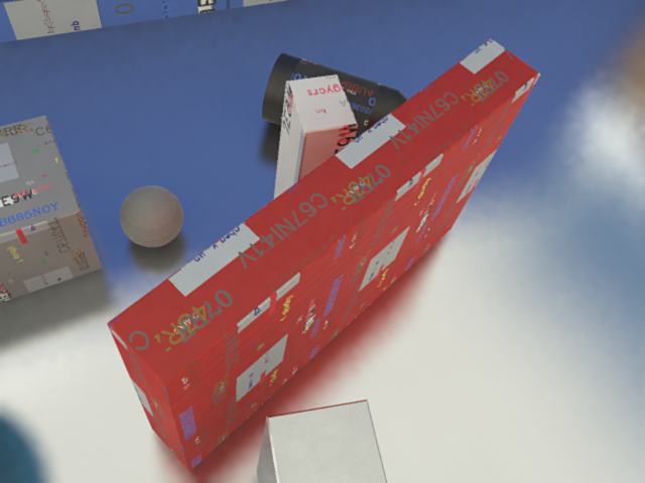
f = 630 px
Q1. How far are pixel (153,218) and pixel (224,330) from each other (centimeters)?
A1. 18

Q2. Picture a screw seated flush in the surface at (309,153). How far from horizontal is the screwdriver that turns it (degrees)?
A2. 0

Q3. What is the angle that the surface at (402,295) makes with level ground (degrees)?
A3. 0

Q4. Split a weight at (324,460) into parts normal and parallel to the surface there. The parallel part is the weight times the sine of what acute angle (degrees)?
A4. 0

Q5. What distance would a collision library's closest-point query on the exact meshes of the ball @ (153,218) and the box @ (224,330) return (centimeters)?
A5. 8

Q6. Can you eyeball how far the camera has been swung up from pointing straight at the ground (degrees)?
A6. 31

